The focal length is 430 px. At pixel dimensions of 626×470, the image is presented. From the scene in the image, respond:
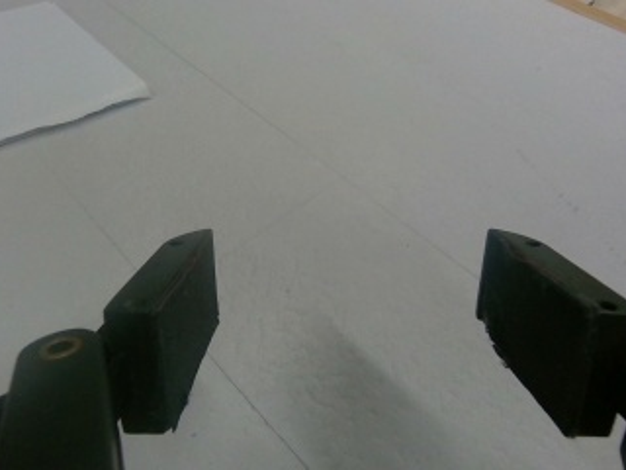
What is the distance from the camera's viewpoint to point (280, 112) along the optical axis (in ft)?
0.698

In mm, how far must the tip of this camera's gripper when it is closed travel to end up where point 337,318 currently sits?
40

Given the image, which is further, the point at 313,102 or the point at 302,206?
the point at 313,102

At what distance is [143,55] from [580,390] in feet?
0.799

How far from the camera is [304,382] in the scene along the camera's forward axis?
13.1 centimetres

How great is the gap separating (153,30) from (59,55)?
56mm

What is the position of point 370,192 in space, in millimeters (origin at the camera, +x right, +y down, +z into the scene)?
(25, -18, 185)

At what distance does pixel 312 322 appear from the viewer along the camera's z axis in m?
0.144

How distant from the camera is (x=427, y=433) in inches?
4.95

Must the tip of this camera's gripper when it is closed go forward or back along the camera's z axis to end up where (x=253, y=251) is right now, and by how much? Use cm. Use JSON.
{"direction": "forward", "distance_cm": 4.6}

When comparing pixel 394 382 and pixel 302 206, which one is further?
pixel 302 206

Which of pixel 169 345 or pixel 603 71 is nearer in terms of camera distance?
pixel 169 345

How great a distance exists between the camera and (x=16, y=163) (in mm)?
171

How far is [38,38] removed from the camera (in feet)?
0.735

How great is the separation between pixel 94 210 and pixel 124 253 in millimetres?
25

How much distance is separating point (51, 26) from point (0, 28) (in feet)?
0.080

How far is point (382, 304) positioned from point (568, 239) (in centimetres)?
9.4

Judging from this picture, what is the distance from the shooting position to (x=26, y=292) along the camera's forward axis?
137 mm

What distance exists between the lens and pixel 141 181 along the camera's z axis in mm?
173

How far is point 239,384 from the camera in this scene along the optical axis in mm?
128

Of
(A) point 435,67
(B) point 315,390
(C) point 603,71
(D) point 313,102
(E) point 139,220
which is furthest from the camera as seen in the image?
(C) point 603,71

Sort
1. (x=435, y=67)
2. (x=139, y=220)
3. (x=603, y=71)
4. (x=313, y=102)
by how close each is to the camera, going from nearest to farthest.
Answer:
(x=139, y=220)
(x=313, y=102)
(x=435, y=67)
(x=603, y=71)

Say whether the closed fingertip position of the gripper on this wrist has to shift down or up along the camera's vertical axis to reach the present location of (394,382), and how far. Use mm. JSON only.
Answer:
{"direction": "down", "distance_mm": 40}

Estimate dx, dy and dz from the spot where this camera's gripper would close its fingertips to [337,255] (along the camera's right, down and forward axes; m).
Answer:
(0.001, 0.001, 0.050)

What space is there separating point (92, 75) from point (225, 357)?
0.537ft

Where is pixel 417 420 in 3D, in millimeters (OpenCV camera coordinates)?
(31, 56, 128)

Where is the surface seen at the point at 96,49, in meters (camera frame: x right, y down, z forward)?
(-0.115, -0.099, 0.225)
